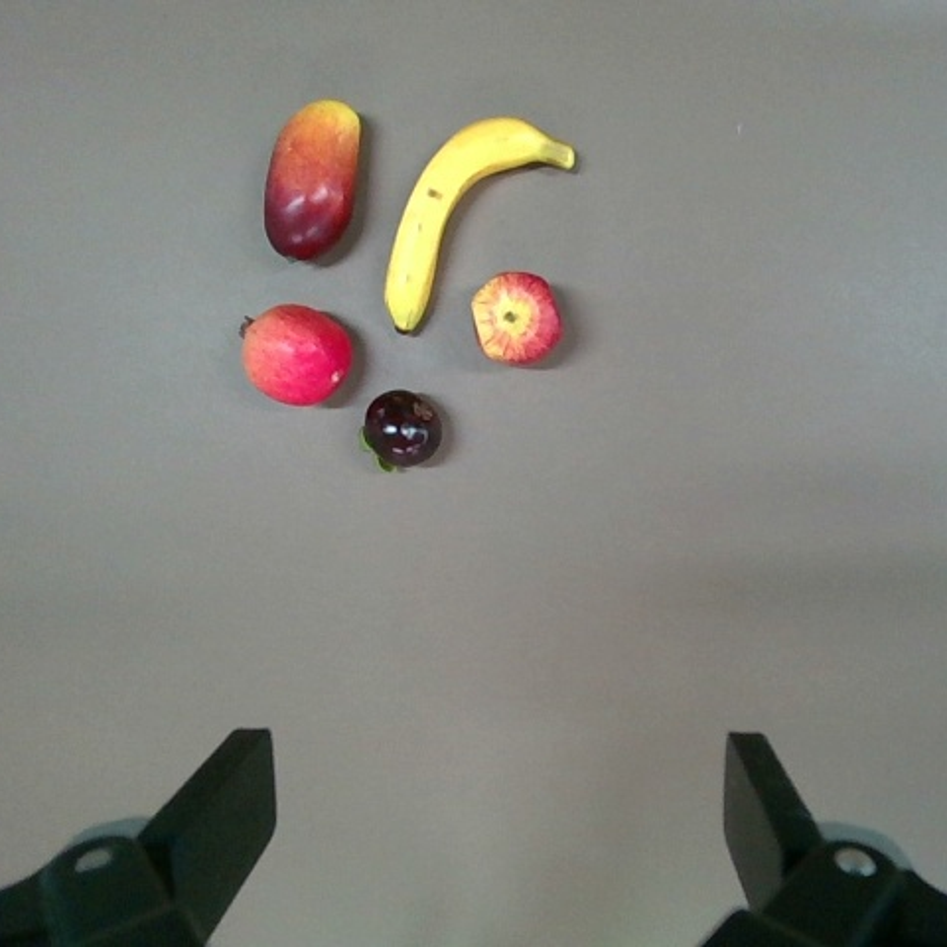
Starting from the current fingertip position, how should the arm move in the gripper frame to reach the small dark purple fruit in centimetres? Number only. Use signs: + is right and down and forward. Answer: -10.1, -6.5, +42.4
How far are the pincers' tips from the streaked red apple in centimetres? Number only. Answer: 43.1
